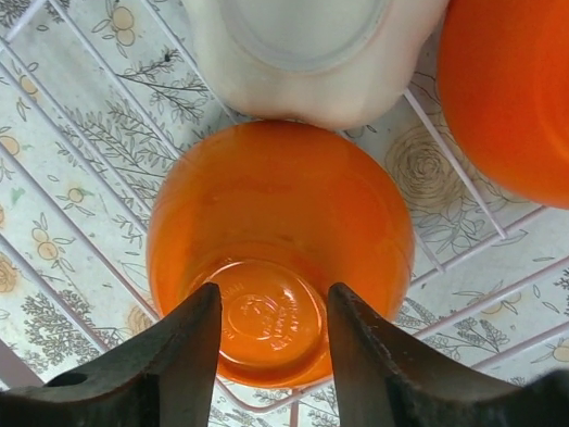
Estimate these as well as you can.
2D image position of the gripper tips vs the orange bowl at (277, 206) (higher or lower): lower
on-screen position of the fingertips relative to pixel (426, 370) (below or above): above
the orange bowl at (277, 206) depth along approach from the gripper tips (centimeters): 2.6
